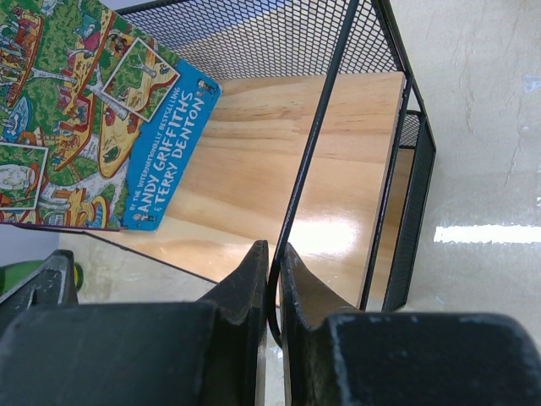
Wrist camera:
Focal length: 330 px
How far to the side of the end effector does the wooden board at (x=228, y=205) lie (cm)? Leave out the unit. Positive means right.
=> -3.3
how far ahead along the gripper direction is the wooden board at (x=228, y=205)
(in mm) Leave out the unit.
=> 71
